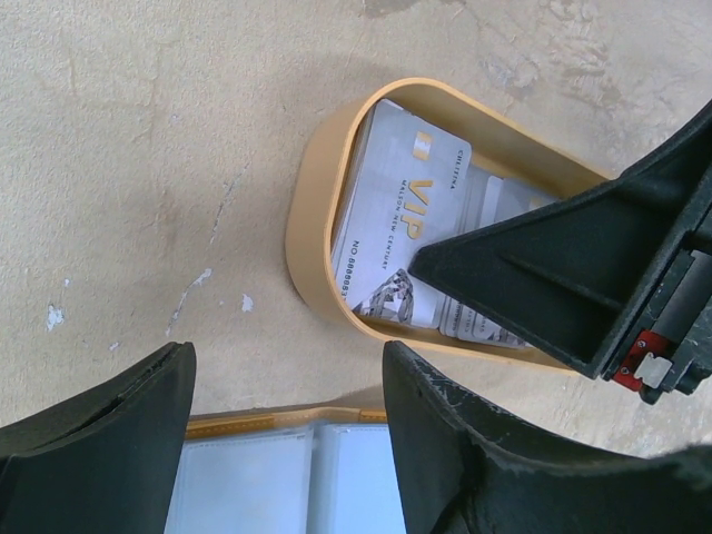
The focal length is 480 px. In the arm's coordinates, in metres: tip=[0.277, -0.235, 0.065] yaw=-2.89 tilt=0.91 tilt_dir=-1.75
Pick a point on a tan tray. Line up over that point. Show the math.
Tan tray: pixel (510, 152)
Going straight down, the gripper lands at: (230, 329)
Error right in the image ≈ 0.129 m
Error up in the image ≈ 0.079 m
Image right, in the arm's axes = (cos(yaw), sin(yaw)) = (cos(-2.89), sin(-2.89)) = (-0.969, -0.249)
Image up, in the arm's axes = (-sin(yaw), cos(yaw)) = (0.249, -0.969)
Move = error right · image right + error up · image up = 0.129 · (-0.969, -0.249) + 0.079 · (0.249, -0.969) = (-0.105, -0.109) m
Target = tip + move = (0.277, -0.235) + (-0.105, -0.109) = (0.172, -0.344) m
Distance to move = √((-0.105)² + (-0.109)²) = 0.151 m
Lined up to begin with (within 0.02 m)? 0.151 ≥ 0.02, so no
